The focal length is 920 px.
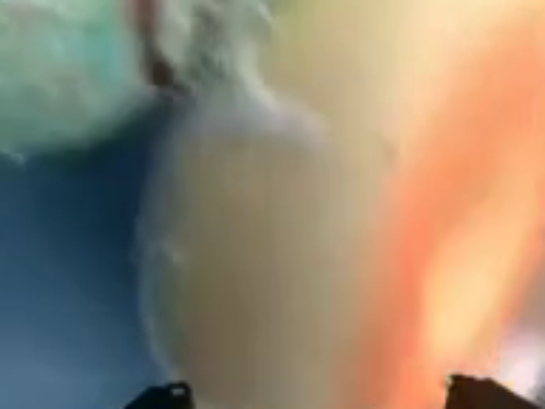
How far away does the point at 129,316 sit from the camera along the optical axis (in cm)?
15.0

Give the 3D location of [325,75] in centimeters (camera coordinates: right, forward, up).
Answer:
(0.5, 10.0, 1.4)

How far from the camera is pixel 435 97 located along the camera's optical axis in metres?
0.106

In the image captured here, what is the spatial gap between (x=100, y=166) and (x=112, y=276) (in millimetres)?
20

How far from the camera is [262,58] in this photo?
101 mm

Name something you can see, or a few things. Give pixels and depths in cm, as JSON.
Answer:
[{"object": "orange-iced donut", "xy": [376, 180], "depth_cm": 10.2}]

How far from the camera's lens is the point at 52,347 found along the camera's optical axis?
0.137 meters

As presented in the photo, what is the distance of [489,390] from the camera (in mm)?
100

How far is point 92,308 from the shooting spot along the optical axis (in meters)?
0.142

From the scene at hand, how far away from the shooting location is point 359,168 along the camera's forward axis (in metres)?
0.102

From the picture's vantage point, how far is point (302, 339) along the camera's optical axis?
0.357 ft

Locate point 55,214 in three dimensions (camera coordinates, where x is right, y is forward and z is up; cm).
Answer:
(-3.1, 12.9, -0.1)

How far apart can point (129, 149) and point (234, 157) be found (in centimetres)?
3.8
